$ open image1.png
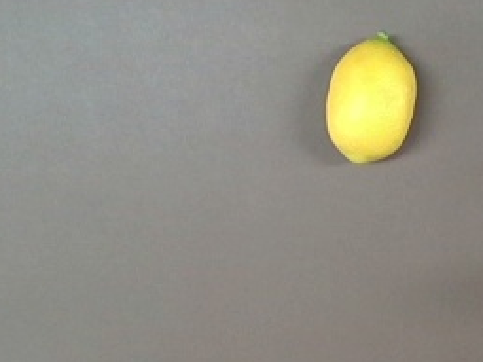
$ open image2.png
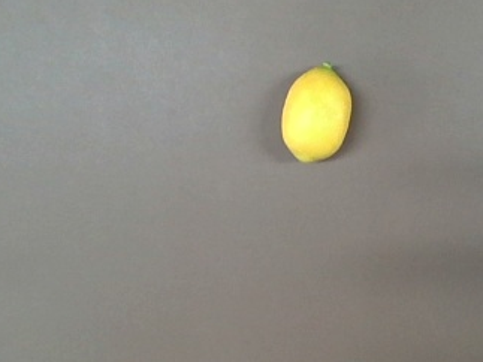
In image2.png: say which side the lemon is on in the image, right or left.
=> right
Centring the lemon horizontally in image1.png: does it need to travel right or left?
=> left
